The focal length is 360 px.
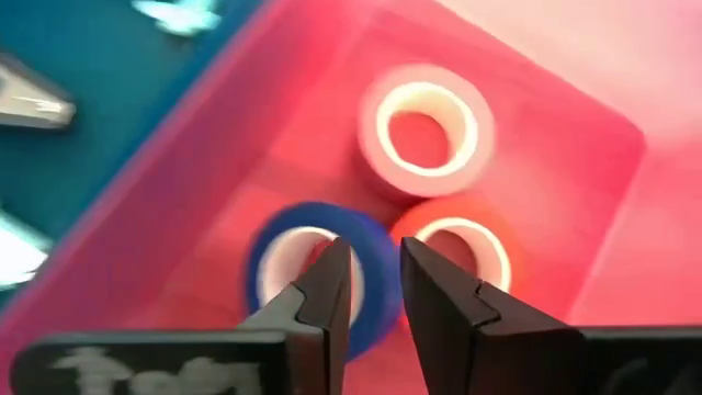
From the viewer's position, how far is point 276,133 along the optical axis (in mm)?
181

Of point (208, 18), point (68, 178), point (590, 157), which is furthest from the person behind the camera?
point (590, 157)

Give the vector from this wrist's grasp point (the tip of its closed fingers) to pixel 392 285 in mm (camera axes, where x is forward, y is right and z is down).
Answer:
(15, 4, 13)

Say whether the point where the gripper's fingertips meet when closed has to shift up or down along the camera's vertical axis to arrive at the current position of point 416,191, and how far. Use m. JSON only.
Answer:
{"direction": "up", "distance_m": 0.021}

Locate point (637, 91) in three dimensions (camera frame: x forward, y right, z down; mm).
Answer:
(196, 160, -58)

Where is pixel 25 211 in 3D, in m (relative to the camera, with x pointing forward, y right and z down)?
(0.166, -0.152, 0.007)

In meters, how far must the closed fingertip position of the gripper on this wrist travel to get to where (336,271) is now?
0.03

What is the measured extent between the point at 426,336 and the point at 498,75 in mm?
160

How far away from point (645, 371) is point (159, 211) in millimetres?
179

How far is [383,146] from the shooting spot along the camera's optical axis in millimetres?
157

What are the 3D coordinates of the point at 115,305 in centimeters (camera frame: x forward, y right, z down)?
(16.0, -10.6, 4.9)

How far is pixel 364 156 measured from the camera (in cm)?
15.8

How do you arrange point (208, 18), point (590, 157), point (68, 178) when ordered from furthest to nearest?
point (590, 157) > point (68, 178) > point (208, 18)

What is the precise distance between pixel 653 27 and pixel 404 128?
140 mm

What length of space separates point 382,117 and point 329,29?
0.226 feet

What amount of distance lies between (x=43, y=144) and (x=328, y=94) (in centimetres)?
14.2

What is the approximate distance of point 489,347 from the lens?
0.195 ft

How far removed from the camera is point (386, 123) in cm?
16.1

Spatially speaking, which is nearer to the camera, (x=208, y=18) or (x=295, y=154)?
(x=208, y=18)

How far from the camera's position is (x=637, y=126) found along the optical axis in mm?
197

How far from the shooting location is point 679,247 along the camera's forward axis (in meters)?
0.17

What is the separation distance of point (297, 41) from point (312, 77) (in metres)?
0.02

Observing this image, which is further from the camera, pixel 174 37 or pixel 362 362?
pixel 174 37

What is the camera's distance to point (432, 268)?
0.285ft

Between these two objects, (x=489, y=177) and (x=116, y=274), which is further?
(x=489, y=177)

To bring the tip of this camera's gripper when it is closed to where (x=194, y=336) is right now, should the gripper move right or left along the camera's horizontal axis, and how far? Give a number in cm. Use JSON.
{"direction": "left", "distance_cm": 2.6}

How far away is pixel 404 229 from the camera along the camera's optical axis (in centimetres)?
15.2
